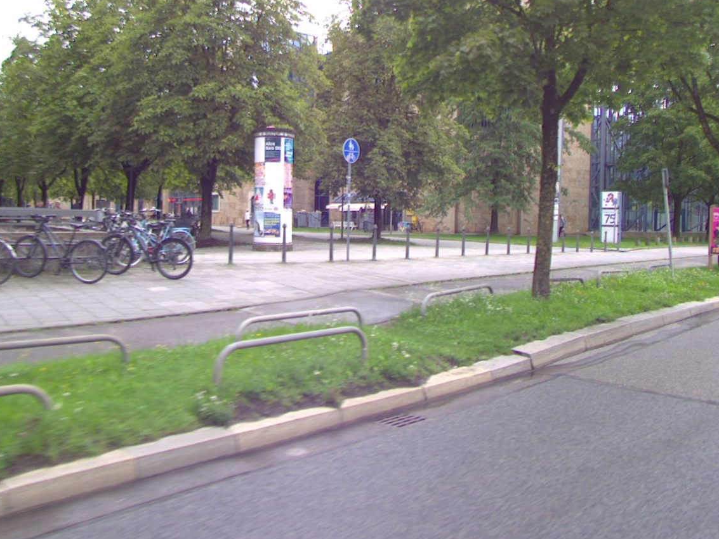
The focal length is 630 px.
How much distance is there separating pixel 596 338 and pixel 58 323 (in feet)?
22.1

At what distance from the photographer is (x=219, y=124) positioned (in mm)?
21706

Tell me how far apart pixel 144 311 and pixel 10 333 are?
192cm

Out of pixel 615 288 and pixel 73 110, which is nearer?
pixel 615 288

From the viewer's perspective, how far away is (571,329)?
27.9 feet

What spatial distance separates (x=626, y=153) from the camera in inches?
1673

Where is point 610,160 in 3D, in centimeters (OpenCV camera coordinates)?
(2128, -910, 5569)

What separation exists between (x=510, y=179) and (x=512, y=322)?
34.1m

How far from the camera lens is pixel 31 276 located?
10.2 meters

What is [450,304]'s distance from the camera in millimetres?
9308

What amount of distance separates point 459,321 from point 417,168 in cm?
2287

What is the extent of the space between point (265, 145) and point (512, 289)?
12005 mm

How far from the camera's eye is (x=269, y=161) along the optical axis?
21275mm

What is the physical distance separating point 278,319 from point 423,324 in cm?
206

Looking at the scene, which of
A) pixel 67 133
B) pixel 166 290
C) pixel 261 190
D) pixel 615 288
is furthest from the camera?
pixel 67 133

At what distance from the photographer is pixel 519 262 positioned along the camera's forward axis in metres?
17.9

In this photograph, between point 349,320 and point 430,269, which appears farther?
point 430,269

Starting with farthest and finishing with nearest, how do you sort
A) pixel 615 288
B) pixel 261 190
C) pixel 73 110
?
pixel 73 110, pixel 261 190, pixel 615 288

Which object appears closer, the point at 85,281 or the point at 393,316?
the point at 393,316

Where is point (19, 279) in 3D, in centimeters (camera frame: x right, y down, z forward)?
(-562, 17, 996)

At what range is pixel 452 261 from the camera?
1715 centimetres

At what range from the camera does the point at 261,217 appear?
70.7 feet

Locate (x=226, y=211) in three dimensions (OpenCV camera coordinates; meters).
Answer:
(-14.06, -5.92, 65.61)
